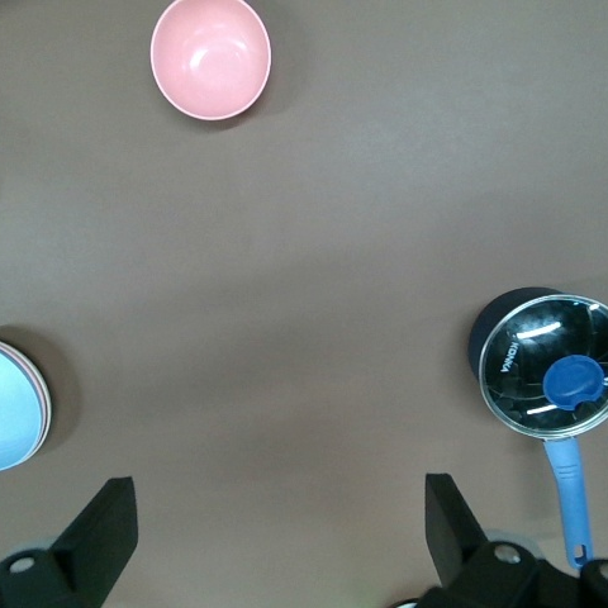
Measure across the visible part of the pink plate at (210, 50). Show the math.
Actual span ≈ 13.7 cm
Edges: (151, 60), (270, 60)
Apparent span = 270 − 151 = 119 px
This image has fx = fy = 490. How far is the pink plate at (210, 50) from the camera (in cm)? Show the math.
Depth = focal length × actual span ÷ apparent span = 490 × 13.7 ÷ 119 = 56.4 cm
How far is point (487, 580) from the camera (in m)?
0.095
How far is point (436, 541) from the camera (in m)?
0.136
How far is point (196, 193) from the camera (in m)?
0.629
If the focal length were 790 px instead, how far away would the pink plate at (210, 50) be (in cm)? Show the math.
Depth = focal length × actual span ÷ apparent span = 790 × 13.7 ÷ 119 = 90.9 cm
